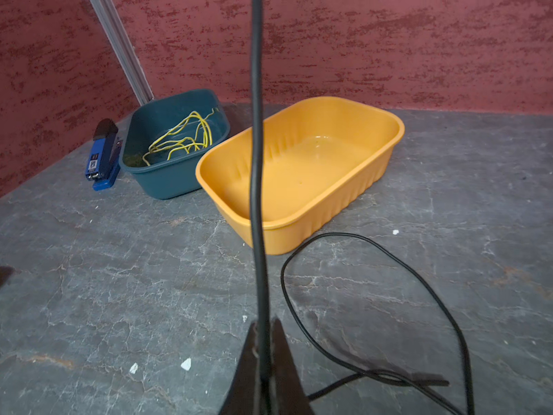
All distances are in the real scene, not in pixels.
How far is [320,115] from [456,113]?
231 mm

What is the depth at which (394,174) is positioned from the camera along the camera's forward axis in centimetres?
32.9

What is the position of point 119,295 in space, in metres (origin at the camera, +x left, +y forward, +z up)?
(0.175, 0.249, -0.091)

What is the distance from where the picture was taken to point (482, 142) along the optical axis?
352mm

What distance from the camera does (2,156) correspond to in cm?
43.8

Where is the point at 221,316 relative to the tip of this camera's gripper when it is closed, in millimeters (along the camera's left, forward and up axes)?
(47, 129, -50)

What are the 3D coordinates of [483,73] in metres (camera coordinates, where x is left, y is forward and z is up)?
(-0.329, 0.392, 0.201)

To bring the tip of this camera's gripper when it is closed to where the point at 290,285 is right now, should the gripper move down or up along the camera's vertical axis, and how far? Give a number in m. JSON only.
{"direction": "down", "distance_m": 0.025}

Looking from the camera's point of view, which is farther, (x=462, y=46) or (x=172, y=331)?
(x=462, y=46)

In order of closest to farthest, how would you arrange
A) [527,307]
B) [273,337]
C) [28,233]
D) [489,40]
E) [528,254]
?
[273,337]
[527,307]
[528,254]
[28,233]
[489,40]

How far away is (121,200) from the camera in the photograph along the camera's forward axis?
1.180ft

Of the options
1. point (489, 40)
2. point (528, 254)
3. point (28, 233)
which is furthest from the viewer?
point (489, 40)

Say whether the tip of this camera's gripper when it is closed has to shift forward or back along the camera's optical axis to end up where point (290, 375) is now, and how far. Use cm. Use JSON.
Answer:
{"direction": "back", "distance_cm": 2.9}

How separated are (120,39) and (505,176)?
842 millimetres

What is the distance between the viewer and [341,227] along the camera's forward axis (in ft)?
0.916

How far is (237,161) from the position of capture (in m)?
0.331

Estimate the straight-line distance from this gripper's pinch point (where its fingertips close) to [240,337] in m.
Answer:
0.132

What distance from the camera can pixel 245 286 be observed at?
0.795ft

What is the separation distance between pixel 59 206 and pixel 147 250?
221 millimetres

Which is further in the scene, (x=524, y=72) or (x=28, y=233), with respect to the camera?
(x=524, y=72)

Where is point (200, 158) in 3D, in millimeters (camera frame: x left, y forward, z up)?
(104, 310, 63)

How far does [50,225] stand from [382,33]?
61.1cm

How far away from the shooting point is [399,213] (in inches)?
11.17

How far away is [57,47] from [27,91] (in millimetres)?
116

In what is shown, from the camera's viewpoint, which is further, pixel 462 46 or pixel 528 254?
pixel 462 46

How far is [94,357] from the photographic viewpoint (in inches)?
8.23

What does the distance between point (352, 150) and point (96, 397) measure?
394 millimetres
